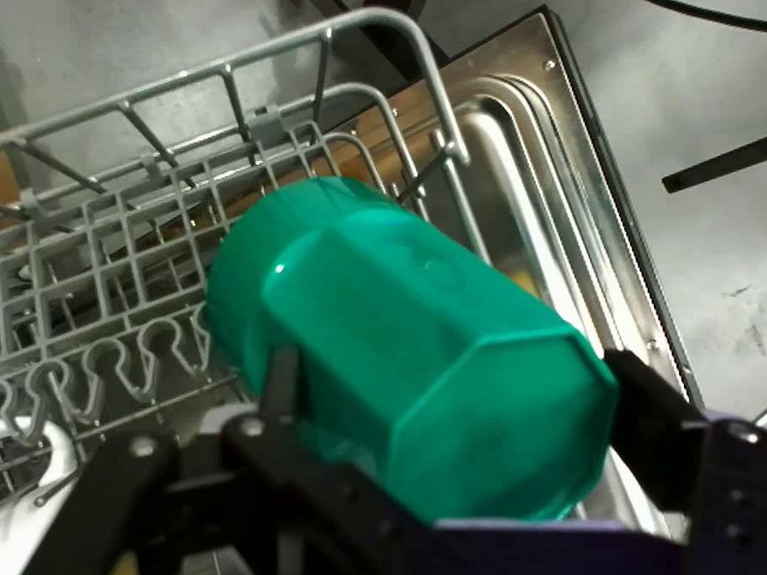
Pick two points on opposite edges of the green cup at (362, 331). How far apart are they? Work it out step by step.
True size ≈ 13.1 cm
Edges: (226, 237), (591, 488)
Size in the image = √((591 − 226)² + (488 − 237)²) = 443 px
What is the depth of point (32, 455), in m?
0.321
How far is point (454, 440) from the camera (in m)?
0.140
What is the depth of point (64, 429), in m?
0.316
